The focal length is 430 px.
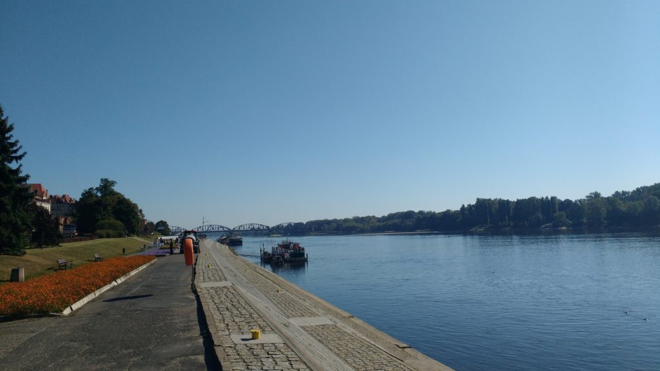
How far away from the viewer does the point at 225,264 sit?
1997 inches

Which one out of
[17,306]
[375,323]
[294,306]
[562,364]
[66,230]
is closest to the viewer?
[17,306]

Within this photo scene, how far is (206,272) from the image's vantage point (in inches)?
1423

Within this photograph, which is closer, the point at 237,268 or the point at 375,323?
the point at 375,323

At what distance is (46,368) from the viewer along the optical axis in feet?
34.3

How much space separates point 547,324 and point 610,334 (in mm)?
3484

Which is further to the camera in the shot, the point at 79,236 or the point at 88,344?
the point at 79,236

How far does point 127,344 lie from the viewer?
1246cm

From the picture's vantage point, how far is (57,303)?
16.9 m

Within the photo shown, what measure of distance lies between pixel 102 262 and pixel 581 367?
125 feet

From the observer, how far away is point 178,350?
11719 mm

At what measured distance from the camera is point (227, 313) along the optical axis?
16.9m

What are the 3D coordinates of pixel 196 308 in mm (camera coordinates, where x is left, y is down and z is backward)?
(5602, 5168, -17984)

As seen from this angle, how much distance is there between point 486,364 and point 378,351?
9.24 m

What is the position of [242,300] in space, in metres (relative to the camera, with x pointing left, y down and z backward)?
(4.20, 5.50, -20.42)

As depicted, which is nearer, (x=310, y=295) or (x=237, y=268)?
(x=310, y=295)

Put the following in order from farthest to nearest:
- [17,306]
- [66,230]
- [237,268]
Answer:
[66,230] → [237,268] → [17,306]

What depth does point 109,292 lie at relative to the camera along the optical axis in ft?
76.5

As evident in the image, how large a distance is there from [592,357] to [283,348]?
57.6 ft

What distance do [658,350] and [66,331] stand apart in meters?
27.0

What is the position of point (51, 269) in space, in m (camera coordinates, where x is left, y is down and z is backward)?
(23.05, 6.97, -35.41)

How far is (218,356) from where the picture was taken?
10.6 m

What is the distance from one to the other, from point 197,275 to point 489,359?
21494 millimetres
